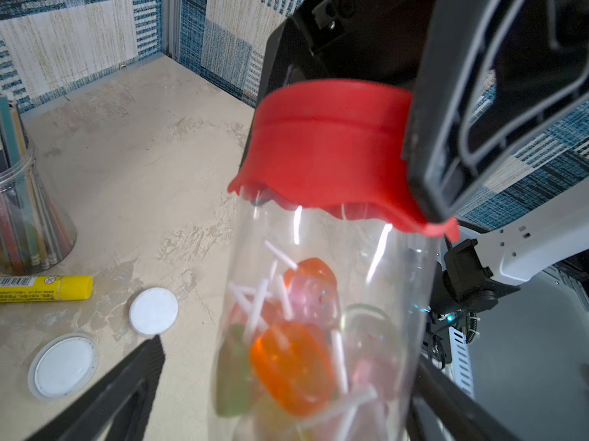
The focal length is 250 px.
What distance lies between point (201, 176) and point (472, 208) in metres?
0.681

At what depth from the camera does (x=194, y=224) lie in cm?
37.9

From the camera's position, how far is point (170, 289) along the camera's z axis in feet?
1.048

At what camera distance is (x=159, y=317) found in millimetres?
288

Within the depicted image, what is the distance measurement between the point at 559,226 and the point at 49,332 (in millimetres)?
583

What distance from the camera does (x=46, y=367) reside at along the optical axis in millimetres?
233

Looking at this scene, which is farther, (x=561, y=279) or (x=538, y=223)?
(x=561, y=279)

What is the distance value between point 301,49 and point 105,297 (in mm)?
328

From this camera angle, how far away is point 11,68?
342mm

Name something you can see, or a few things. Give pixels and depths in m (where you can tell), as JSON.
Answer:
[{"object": "clear jar", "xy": [319, 305]}, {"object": "yellow glue stick", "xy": [30, 289], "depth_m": 0.240}]

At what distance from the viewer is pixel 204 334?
0.309 meters

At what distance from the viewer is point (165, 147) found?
432 mm

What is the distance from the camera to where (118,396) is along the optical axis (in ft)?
0.229

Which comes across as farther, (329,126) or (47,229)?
(47,229)

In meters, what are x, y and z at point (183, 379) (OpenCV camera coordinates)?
(-0.127, 0.169, 0.277)

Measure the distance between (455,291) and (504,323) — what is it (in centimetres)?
24.0

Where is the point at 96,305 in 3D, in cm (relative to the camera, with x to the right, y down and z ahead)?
(-23.2, 9.3, 27.7)

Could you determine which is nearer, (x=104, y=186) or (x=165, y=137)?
(x=104, y=186)
